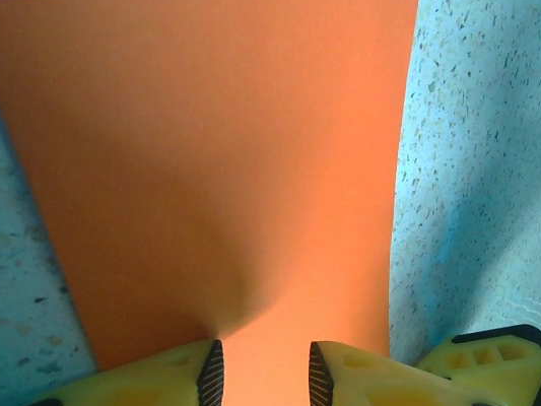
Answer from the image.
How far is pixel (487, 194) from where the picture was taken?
roughly 19.5 cm

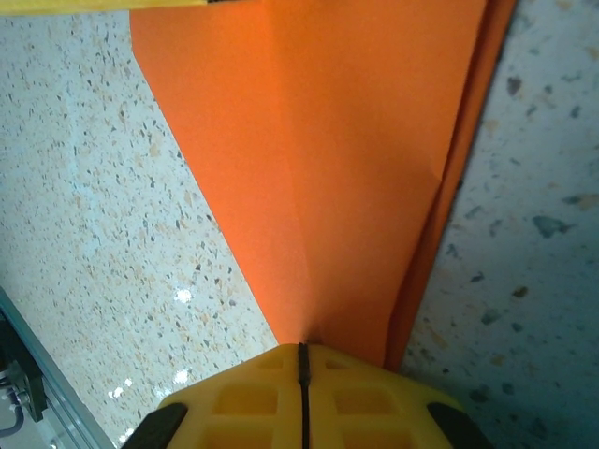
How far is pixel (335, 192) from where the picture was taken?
roughly 7.4 cm

